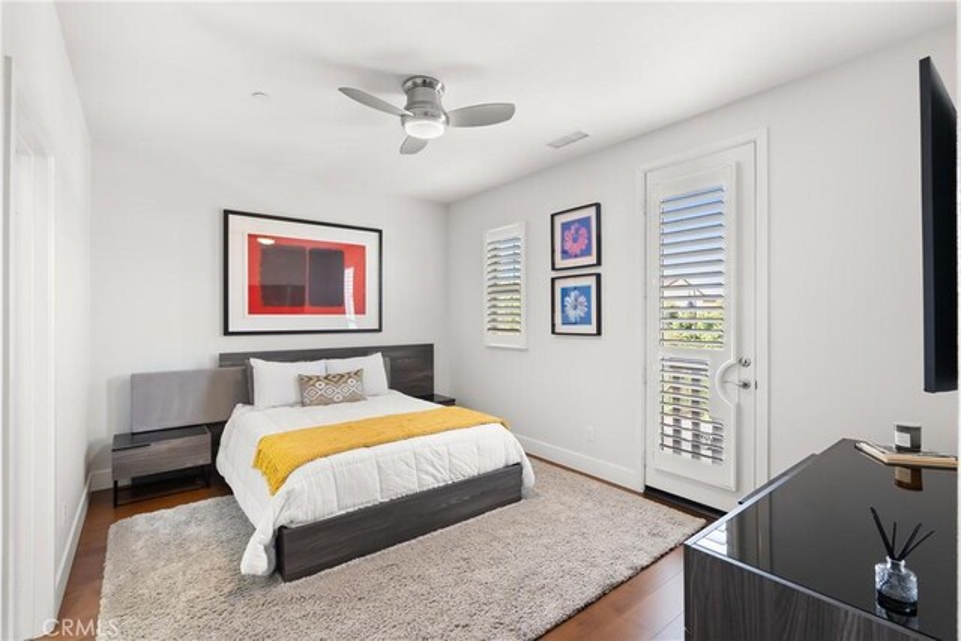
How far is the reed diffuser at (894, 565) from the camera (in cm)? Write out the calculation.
Endpoints: (872, 506), (912, 616)
True span ≈ 19.8 cm
Span in the image = √((912 - 872)² + (616 - 506)²) = 117 px
Focal length ≈ 470 px
Distance = focal length × true span / span in the image = 470 × 19.8 / 117 = 79.5 cm
